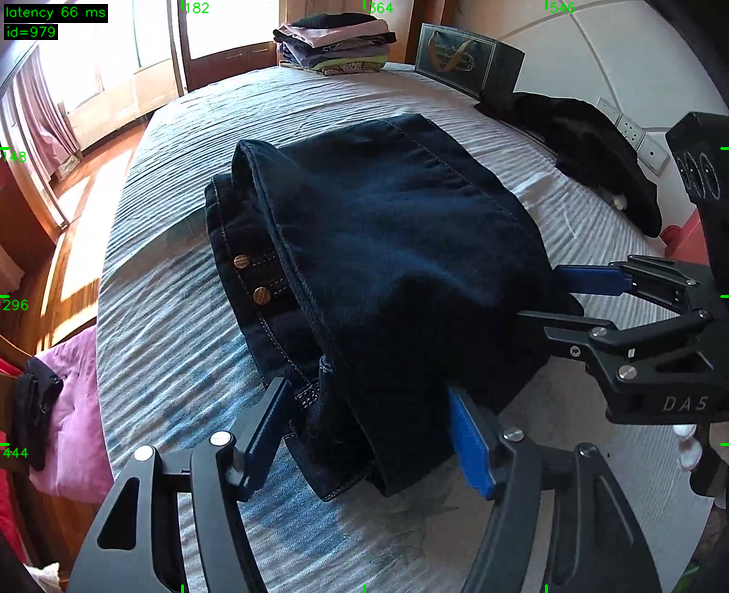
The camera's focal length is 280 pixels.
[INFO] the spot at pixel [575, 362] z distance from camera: 16 centimeters.
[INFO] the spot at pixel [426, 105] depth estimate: 39 centimeters.
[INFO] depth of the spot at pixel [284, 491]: 11 centimeters.
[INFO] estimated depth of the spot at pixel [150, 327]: 15 centimeters.
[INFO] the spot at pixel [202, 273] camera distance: 17 centimeters.
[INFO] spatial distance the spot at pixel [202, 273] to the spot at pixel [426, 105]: 46 centimeters.
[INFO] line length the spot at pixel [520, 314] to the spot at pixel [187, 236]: 23 centimeters.
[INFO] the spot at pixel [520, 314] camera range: 12 centimeters.
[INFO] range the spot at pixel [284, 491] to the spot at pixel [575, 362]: 20 centimeters.
